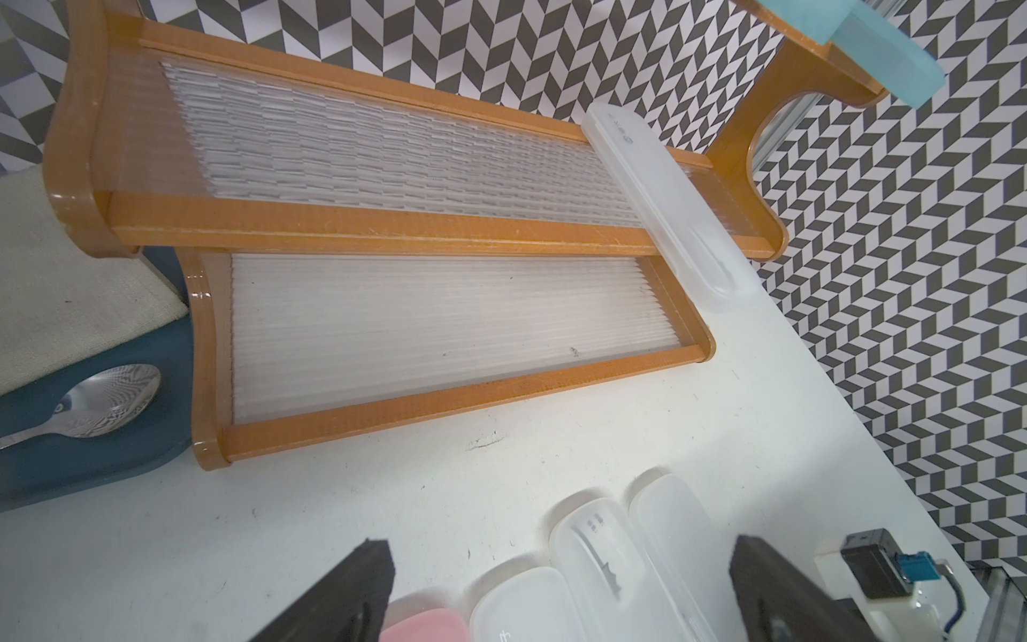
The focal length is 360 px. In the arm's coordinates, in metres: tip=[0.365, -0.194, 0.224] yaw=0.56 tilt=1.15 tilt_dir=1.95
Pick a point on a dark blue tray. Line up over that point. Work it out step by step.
Dark blue tray: at (137, 446)
Where the gripper would land: (430, 597)
Gap right in the picture ≈ -0.192 m
Gap up in the picture ≈ 0.070 m
Picture right, in the arm's axes = (cos(yaw), sin(yaw)) = (cos(0.56), sin(0.56)) = (0.847, 0.531)
Picture up, in the arm's axes = (-sin(yaw), cos(yaw)) = (-0.531, 0.847)
Move = gap right * picture right + gap up * picture up = -0.192 * (0.847, 0.531) + 0.070 * (-0.531, 0.847) = (-0.200, -0.043) m
New position = tip + move = (0.365, -0.194) + (-0.200, -0.043) = (0.165, -0.237) m
Length of the move = sqrt((-0.200)^2 + (-0.043)^2) = 0.205 m
Already lined up (within 0.02 m)? 0.205 >= 0.02, so no
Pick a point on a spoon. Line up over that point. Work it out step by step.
Spoon: at (126, 380)
Where the gripper would land: (430, 597)
Gap right in the picture ≈ -0.208 m
Gap up in the picture ≈ 0.101 m
Picture right, in the arm's axes = (cos(yaw), sin(yaw)) = (cos(0.56), sin(0.56)) = (0.847, 0.531)
Picture up, in the arm's axes = (-sin(yaw), cos(yaw)) = (-0.531, 0.847)
Move = gap right * picture right + gap up * picture up = -0.208 * (0.847, 0.531) + 0.101 * (-0.531, 0.847) = (-0.230, -0.025) m
New position = tip + move = (0.365, -0.194) + (-0.230, -0.025) = (0.135, -0.219) m
Length of the move = sqrt((-0.230)^2 + (-0.025)^2) = 0.231 m
Already lined up (within 0.02 m)? 0.231 >= 0.02, so no
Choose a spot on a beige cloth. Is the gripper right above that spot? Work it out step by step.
Beige cloth: at (123, 295)
Where the gripper would land: (430, 597)
Gap right in the picture ≈ -0.237 m
Gap up in the picture ≈ 0.155 m
Picture right, in the arm's axes = (cos(yaw), sin(yaw)) = (cos(0.56), sin(0.56)) = (0.847, 0.531)
Picture up, in the arm's axes = (-sin(yaw), cos(yaw)) = (-0.531, 0.847)
Move = gap right * picture right + gap up * picture up = -0.237 * (0.847, 0.531) + 0.155 * (-0.531, 0.847) = (-0.283, 0.005) m
New position = tip + move = (0.365, -0.194) + (-0.283, 0.005) = (0.082, -0.189) m
Length of the move = sqrt((-0.283)^2 + 0.005^2) = 0.283 m
Lined up (within 0.02 m)? 0.283 >= 0.02, so no
